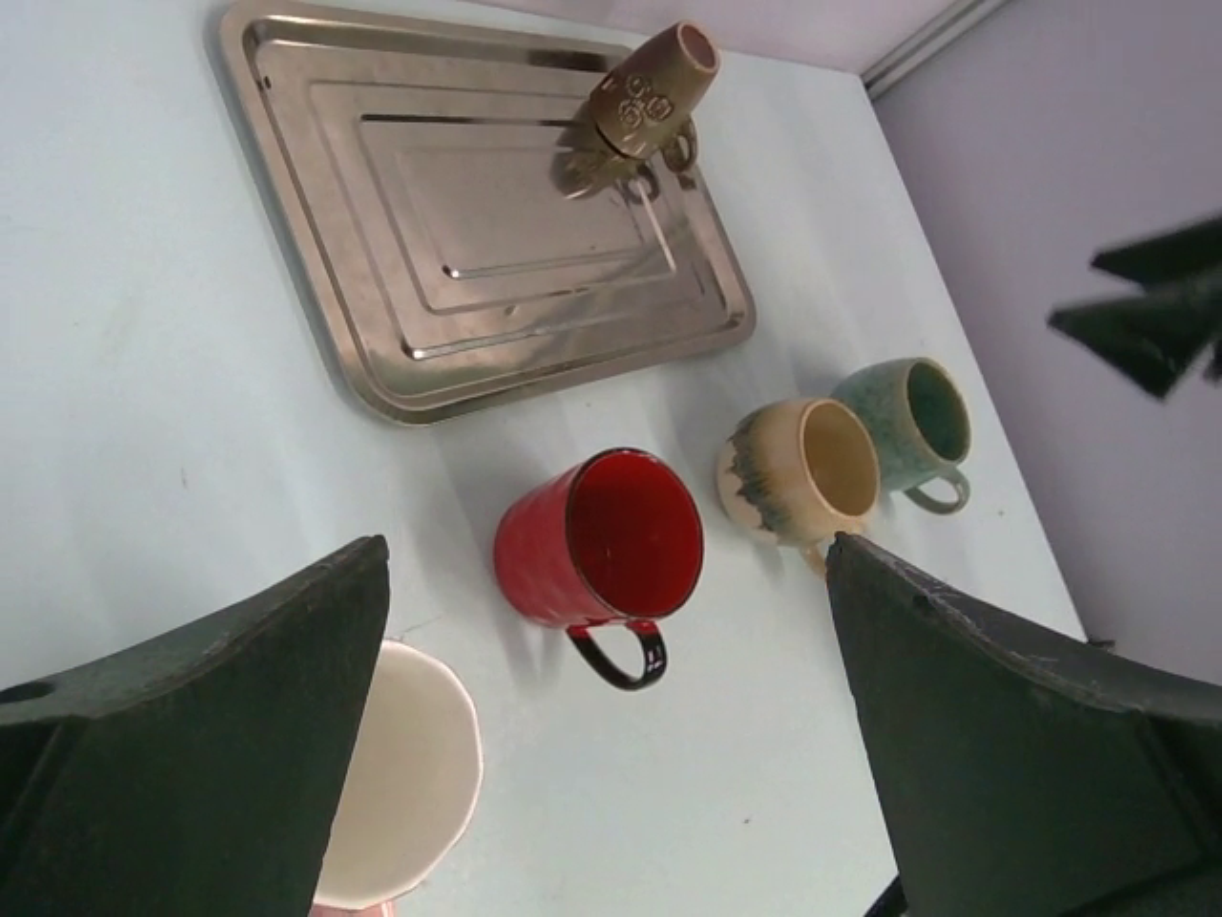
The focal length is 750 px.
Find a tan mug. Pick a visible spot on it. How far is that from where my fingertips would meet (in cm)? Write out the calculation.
Where the fingertips would meet: pixel (608, 553), depth ≈ 14.9 cm
Tan mug: pixel (799, 459), depth ≈ 46.9 cm
Ahead = object depth − fingertip depth = 46.9 − 14.9 = 32.0 cm
Right of the fingertips ≈ 11.6 cm
Down from the fingertips ≈ -2.1 cm
Distance = √(ahead² + right² + down²) = √(32.0² + 11.6² + (-2.1)²) = 34.1 cm
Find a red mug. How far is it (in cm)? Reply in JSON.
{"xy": [600, 549], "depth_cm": 45.2}
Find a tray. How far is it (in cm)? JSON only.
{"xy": [472, 287], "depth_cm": 46.0}
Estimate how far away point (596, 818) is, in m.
0.42
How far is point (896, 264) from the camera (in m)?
0.80
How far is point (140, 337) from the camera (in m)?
0.34
